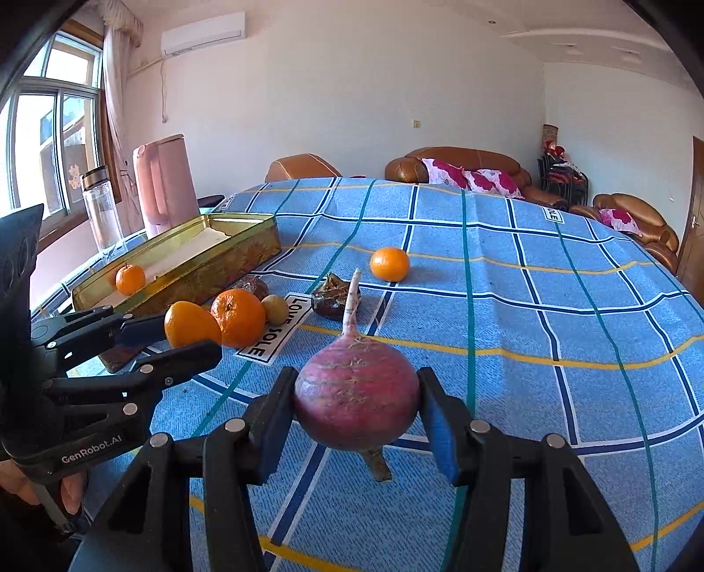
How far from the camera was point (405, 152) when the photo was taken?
100.74 inches

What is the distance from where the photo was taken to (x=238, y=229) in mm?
401

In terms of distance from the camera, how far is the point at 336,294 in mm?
219

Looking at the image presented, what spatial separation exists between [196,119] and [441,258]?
2.634 metres

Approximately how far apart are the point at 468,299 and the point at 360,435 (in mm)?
192

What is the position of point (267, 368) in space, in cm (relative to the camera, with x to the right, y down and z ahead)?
(-6.4, 4.7, 18.4)

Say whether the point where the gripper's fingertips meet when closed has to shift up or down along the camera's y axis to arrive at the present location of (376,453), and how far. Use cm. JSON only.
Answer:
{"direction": "down", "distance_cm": 2.7}

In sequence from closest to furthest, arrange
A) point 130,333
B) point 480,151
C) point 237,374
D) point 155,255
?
point 130,333
point 237,374
point 155,255
point 480,151

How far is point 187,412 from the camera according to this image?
148 mm

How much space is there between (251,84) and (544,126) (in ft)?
13.581

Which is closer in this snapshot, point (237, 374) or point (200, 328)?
point (200, 328)

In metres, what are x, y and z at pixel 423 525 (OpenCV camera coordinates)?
(0.032, 0.104, 0.092)

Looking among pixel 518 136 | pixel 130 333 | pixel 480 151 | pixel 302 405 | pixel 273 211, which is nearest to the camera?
pixel 302 405

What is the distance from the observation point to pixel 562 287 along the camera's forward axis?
0.244m

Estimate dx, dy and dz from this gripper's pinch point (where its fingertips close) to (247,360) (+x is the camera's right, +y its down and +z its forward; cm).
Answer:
(-8.2, 0.7, 6.1)

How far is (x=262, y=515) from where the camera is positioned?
9.7cm

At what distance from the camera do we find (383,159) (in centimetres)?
254.0

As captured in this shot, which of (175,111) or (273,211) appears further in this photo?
(175,111)

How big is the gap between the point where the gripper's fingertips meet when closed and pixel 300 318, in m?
0.117

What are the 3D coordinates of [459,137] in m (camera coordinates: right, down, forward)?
(1.236, -1.958, 2.602)

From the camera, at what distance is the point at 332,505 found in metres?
0.104

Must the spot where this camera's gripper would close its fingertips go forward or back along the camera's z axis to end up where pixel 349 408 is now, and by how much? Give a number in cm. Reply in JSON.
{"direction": "back", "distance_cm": 4.3}

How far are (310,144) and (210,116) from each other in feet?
3.389

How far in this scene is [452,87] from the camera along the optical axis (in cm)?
223.1

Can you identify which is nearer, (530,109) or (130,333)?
(130,333)

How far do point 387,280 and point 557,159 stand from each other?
4.054 metres

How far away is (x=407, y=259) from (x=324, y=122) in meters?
2.558
